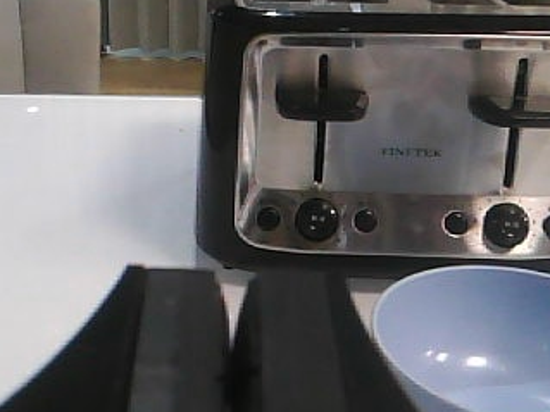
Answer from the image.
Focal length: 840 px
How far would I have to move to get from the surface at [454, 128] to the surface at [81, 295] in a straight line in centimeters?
25.3 centimeters
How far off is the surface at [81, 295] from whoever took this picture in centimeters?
53.3 centimeters
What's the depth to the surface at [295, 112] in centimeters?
49.3 centimeters
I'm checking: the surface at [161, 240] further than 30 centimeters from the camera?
yep
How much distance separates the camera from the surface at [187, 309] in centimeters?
10.5 centimeters
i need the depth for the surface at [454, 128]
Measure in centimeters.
51.5 centimeters
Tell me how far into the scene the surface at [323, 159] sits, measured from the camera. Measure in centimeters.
52.3 centimeters
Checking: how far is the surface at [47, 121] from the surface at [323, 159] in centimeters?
42.4 centimeters
